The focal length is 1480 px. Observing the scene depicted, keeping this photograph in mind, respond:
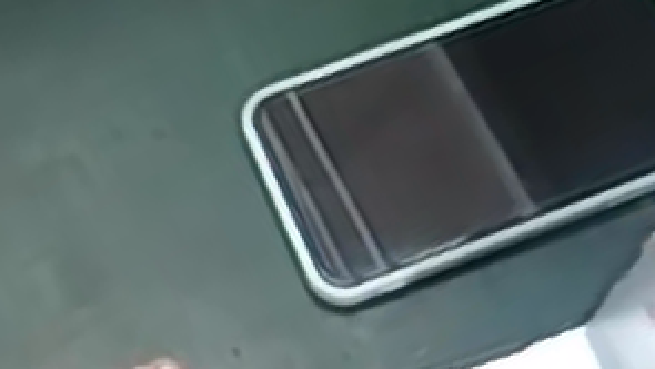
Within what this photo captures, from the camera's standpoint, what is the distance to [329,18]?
1.572 feet

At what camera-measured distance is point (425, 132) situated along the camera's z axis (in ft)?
1.500

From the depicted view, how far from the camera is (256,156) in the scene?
1.500 ft

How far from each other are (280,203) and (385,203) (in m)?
0.032

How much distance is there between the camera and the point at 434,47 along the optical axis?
0.467 m

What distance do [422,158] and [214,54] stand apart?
0.077 metres

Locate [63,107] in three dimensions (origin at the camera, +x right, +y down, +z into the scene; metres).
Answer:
(-0.083, -0.024, 0.462)

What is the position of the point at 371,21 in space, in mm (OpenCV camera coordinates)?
(14, -53, 477)

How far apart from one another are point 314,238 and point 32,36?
4.50 inches

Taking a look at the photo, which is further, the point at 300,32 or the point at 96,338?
the point at 300,32

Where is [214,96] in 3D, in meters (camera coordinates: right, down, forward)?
(-0.036, -0.028, 0.467)

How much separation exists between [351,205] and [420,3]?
75 millimetres

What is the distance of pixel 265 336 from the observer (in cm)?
43.4

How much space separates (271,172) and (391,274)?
49mm

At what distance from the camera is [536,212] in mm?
447

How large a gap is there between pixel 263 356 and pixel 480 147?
0.306 ft

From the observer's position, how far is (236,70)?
0.471 metres

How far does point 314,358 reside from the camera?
1.418 ft

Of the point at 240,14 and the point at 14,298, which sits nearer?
the point at 14,298

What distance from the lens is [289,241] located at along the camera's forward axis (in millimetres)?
445
